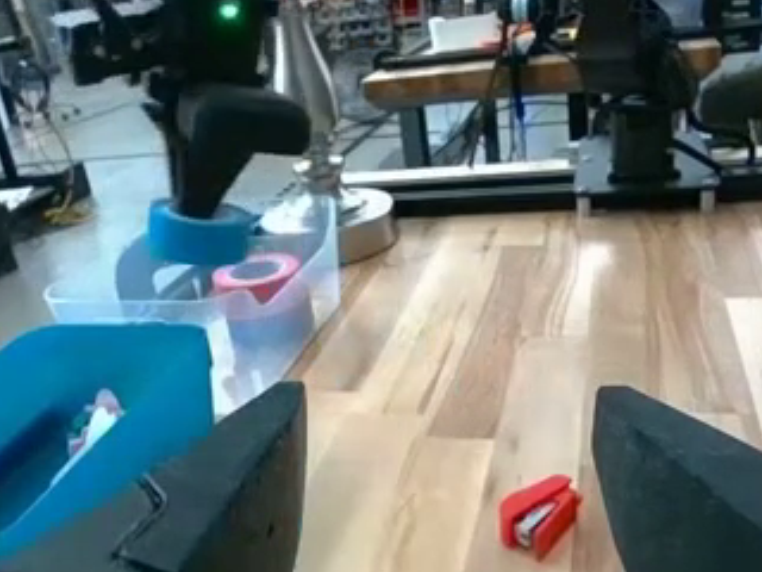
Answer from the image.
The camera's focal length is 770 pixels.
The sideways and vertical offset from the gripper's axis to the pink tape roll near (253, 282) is 10.3 cm to the left and 11.6 cm down.
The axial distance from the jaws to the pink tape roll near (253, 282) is 41.4 cm.
